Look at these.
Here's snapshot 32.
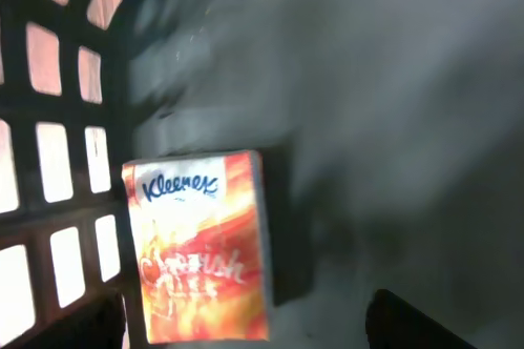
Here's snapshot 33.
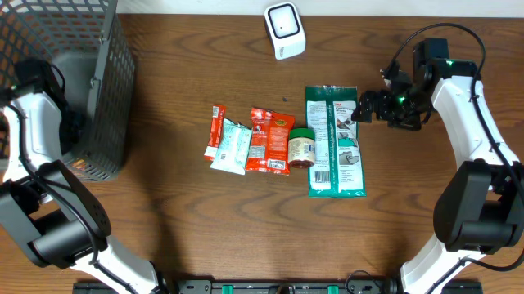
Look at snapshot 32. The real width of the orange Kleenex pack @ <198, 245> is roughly 0.049 metres.
